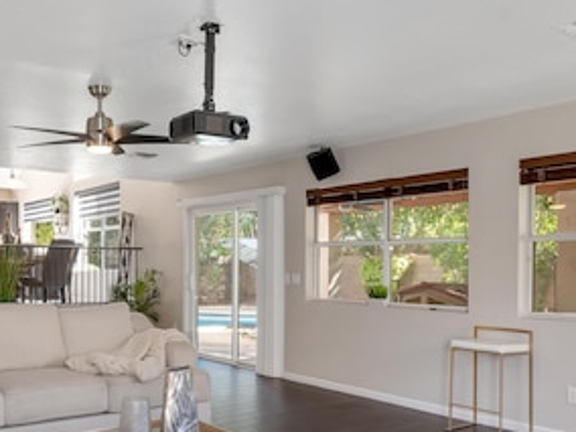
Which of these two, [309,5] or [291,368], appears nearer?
[309,5]

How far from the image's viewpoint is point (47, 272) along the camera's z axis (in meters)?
7.11

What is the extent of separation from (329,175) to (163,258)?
10.1 feet

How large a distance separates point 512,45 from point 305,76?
110 centimetres

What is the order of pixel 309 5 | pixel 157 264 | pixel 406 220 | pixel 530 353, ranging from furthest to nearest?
pixel 157 264 > pixel 406 220 > pixel 530 353 > pixel 309 5

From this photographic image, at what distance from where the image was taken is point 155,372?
12.7 feet

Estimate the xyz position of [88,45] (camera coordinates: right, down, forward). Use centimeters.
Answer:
(-106, -90, 329)

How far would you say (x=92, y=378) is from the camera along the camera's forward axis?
3690 mm

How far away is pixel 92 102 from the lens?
4.33 metres

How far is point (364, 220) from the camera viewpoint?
634 cm

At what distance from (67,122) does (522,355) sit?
12.8ft

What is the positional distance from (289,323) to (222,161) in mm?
1889

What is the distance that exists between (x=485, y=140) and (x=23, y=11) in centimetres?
370

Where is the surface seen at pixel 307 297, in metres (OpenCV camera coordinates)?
(0.17, 0.85, 6.62)

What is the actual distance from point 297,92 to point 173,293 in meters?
4.50

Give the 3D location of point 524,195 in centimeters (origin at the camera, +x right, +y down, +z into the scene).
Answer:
(168, -12, 515)

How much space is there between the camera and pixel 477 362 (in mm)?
5107

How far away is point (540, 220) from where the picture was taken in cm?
514

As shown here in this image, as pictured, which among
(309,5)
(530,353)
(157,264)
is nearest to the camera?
(309,5)

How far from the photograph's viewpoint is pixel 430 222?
5.77 meters

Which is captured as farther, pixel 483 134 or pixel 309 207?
pixel 309 207

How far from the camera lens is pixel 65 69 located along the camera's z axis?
365cm
